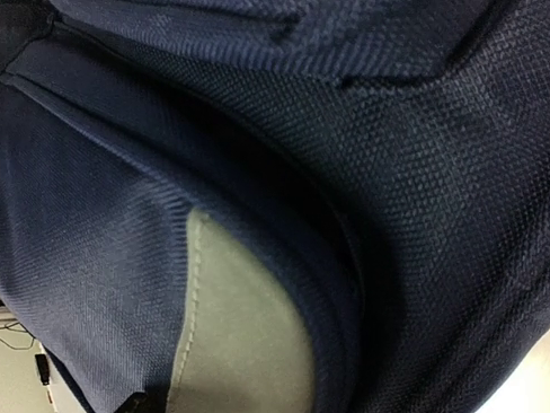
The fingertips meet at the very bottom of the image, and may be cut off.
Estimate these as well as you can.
how far ahead along the gripper direction is the bag at x=289, y=194
Tell me briefly.
1.7 cm from the fingertips.
In the end effector frame, what up/down move lines me up with the bag at x=289, y=194? Tell me briefly.
That's 5.4 cm up, gripper frame.
